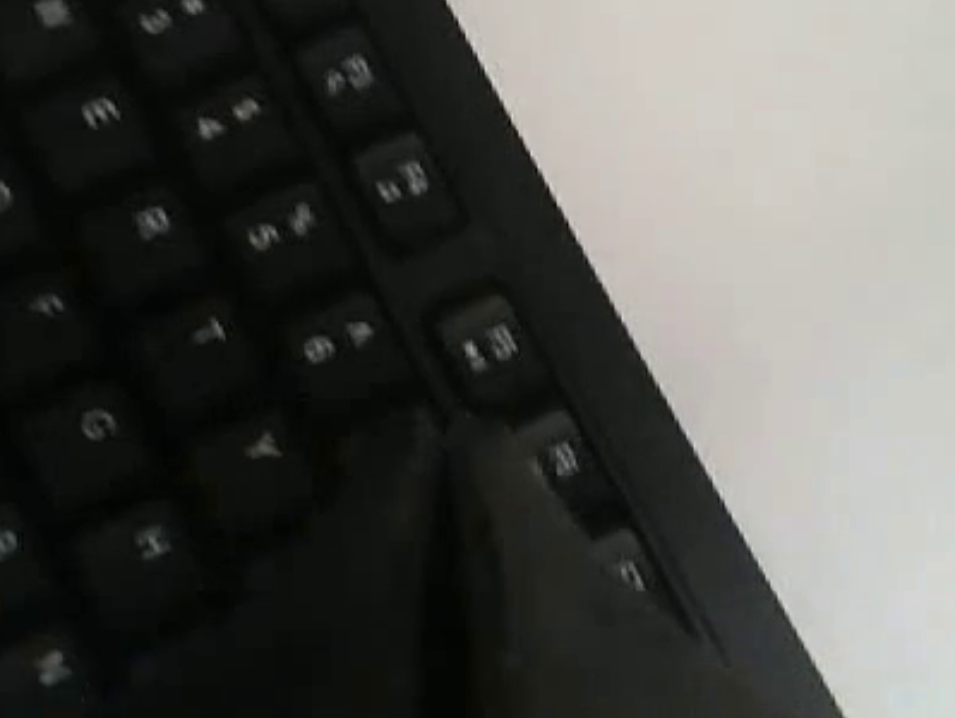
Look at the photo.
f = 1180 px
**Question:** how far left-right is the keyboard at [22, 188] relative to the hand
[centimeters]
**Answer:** 6.0 centimetres left

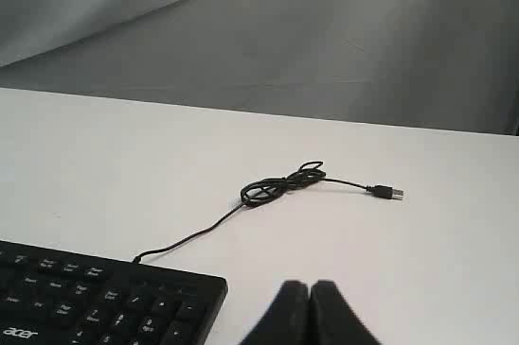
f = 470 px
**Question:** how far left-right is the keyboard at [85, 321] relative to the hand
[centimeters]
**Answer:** 13.9 centimetres left

